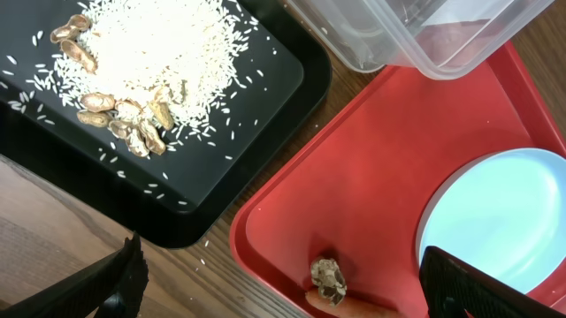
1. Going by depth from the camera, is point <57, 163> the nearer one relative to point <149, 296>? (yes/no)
Yes.
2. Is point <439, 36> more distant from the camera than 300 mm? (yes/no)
No.
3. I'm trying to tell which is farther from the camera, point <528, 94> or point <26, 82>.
Point <528, 94>.
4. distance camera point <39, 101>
206 mm.
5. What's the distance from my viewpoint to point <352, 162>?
261 mm.
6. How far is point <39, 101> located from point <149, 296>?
191 mm.
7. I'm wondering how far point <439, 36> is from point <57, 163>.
263 mm.
